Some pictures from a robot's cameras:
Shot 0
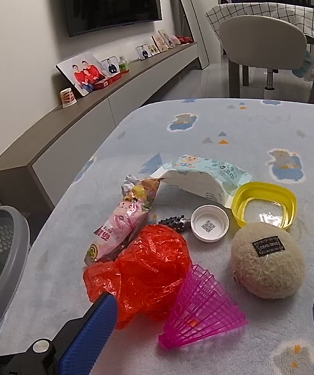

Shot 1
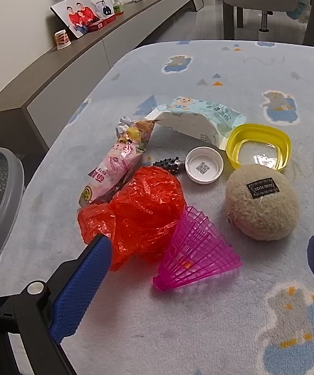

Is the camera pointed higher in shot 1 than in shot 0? No.
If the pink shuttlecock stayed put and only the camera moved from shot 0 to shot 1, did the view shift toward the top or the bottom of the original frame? The bottom.
